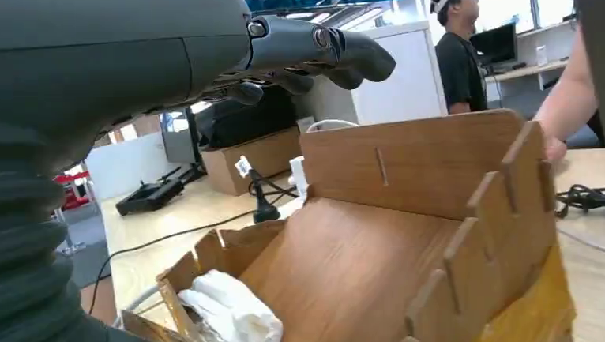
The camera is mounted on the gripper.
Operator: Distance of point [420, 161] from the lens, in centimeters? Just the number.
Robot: 22.4
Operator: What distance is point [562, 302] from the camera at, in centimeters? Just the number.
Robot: 16.4
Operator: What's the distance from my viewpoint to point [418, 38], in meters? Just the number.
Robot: 0.613
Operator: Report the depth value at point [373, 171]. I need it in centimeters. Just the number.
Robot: 26.3
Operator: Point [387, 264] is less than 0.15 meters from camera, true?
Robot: No.
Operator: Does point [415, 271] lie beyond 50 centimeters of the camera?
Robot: No.
